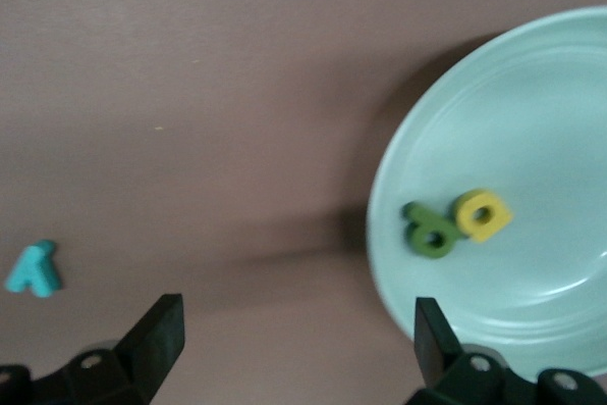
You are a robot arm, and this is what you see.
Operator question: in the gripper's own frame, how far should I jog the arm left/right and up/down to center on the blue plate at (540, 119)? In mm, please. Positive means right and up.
(+119, +76)
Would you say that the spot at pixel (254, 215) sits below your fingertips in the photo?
no
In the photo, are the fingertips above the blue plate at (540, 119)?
no
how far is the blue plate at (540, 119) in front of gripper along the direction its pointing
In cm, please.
4.3
